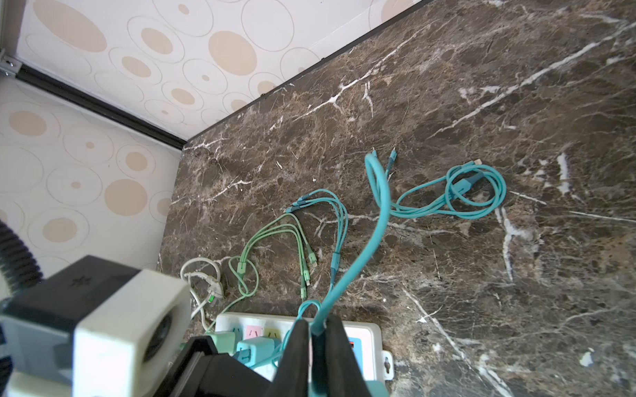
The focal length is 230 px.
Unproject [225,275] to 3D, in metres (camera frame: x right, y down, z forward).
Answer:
(-0.194, 0.151, 0.488)

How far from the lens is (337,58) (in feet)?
1.51

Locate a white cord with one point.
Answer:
(201, 279)

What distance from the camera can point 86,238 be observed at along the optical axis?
609mm

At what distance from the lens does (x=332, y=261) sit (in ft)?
1.10

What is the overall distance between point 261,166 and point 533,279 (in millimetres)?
460

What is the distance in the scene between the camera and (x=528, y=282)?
22.4 centimetres

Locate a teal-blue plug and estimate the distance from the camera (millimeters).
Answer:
[254, 350], 294 millimeters

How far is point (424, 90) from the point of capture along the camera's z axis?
33.7 cm

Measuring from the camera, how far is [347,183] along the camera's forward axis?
0.37m

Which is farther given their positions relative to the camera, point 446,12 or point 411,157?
point 446,12

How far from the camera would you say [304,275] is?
36.6cm

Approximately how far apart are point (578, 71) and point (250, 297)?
52.9 cm

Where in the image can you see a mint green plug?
(221, 340)

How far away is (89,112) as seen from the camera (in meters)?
0.65

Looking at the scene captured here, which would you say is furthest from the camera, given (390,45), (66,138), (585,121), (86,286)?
(66,138)

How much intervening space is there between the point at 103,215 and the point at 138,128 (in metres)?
0.27

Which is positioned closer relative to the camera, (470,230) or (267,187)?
(470,230)

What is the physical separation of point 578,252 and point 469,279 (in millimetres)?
89

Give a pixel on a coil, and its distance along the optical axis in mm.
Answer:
[467,196], 272 mm

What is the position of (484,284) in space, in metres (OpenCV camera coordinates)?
(0.173, 0.083, 0.242)
